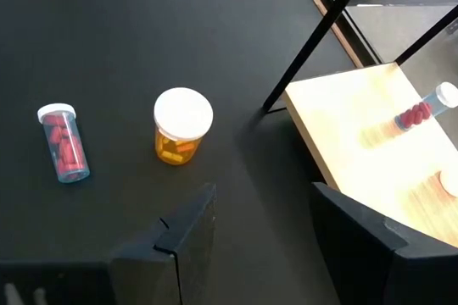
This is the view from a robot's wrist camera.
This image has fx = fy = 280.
### Tool tip moves 30 cm along its heading. Still short of the red-pill bottle at (55, 113) afterwards? Write 1 for yes and 0 for no.
0

### What is the forward (approach-axis) distance from the jaw tips to the black post at (285, 79)?
18.7 cm

### How far apart sideways are the gripper tips and the black post at (285, 79), and in what direction?
right by 3.1 cm

